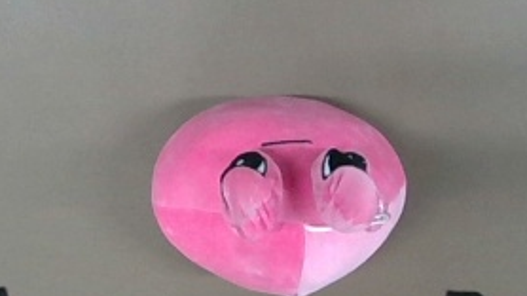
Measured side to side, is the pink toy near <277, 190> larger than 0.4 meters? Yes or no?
No
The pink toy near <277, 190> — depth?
Roughly 46.5 centimeters
